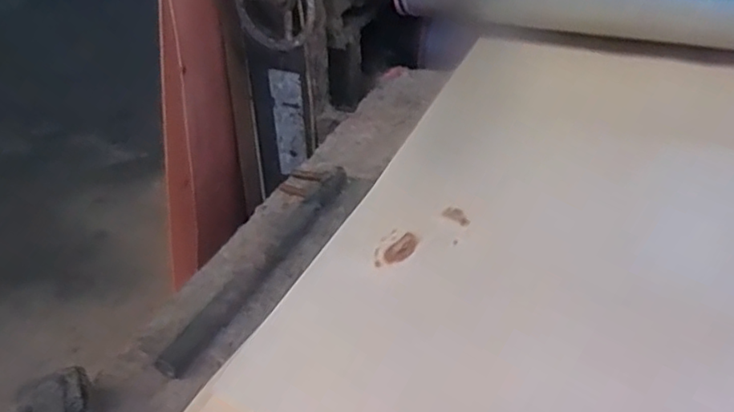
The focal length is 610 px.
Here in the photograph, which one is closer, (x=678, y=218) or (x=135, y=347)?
(x=135, y=347)

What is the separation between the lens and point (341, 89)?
4.613 feet

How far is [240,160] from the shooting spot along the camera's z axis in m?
1.404

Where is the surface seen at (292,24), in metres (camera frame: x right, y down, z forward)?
(-0.142, -0.337, 1.166)

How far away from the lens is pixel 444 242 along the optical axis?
0.857 m

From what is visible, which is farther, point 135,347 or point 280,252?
point 280,252

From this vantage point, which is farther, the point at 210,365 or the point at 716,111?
the point at 716,111

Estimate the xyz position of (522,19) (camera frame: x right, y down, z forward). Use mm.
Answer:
(328, -391, 1343)

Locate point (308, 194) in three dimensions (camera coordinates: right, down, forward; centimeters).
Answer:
(-10.3, -1.8, 104.9)

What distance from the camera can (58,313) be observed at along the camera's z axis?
6.481 ft

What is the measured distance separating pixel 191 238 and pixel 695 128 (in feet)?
3.442

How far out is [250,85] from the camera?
136.5 centimetres

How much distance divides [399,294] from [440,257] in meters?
0.081

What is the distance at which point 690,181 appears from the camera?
3.840ft

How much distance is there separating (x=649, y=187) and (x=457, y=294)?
0.588 m

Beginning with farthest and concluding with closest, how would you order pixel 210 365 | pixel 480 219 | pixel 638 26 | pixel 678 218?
1. pixel 638 26
2. pixel 678 218
3. pixel 480 219
4. pixel 210 365

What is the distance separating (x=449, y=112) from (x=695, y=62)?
0.497m

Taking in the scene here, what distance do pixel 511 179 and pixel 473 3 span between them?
1.488 feet

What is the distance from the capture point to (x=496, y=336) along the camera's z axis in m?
0.811

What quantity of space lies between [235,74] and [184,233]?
0.367 m

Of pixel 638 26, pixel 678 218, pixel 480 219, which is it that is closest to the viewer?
pixel 480 219

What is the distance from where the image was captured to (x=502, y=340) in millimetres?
809

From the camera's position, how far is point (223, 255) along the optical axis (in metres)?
0.926
